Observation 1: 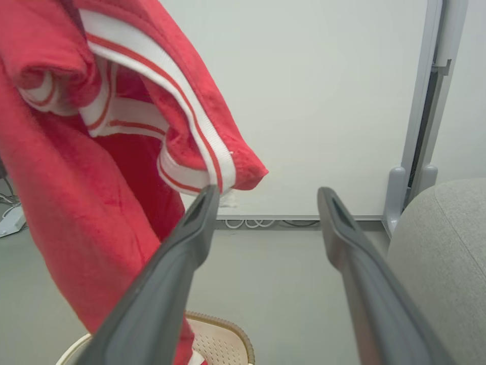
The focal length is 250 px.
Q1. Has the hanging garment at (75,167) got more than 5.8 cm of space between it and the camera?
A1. Yes

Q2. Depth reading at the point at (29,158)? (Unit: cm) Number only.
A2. 12.0

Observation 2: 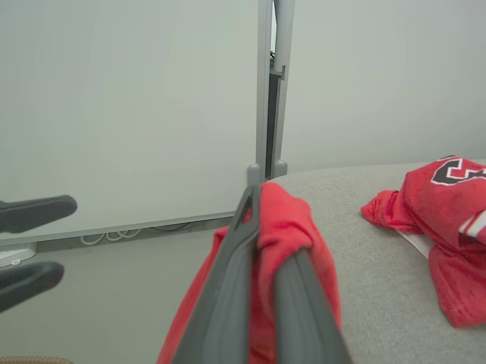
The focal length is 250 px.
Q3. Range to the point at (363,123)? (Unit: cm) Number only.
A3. 69.0

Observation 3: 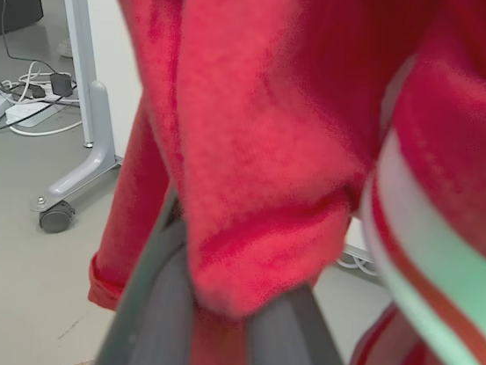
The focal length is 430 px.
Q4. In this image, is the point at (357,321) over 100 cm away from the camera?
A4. No

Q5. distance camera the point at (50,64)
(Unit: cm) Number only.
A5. 147.0

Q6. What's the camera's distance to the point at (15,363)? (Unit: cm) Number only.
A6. 59.8

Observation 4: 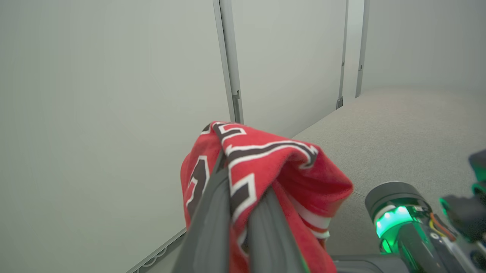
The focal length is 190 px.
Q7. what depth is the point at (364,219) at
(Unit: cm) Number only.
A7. 37.0

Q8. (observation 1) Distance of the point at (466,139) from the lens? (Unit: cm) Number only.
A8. 54.1

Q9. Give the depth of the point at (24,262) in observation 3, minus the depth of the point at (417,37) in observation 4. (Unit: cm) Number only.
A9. -29.3

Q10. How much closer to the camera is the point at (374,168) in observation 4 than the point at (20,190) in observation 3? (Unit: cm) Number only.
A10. 48.2

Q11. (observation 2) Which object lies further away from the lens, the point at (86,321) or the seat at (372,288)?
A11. point at (86,321)

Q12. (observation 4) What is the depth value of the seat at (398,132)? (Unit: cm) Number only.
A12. 52.5

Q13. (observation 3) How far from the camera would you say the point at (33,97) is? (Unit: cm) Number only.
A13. 120.1

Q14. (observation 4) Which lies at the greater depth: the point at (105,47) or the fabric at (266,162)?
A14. point at (105,47)

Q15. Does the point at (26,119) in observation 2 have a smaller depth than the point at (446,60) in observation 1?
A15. No

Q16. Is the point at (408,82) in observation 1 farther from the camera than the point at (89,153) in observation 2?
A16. No

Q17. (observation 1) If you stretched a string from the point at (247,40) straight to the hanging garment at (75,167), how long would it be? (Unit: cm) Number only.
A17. 52.0

